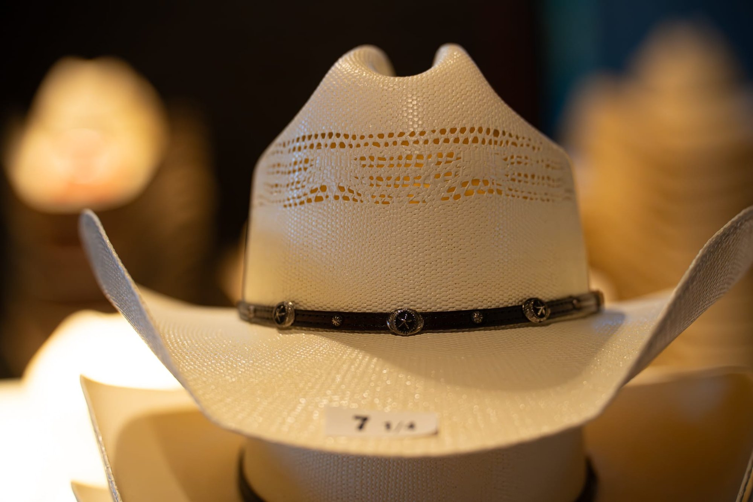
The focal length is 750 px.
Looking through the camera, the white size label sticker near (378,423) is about 30.5 cm away.
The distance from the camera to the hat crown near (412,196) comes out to 36.2 cm.
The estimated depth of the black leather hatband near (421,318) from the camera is 36.0 cm.
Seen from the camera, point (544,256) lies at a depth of 38.4 cm.
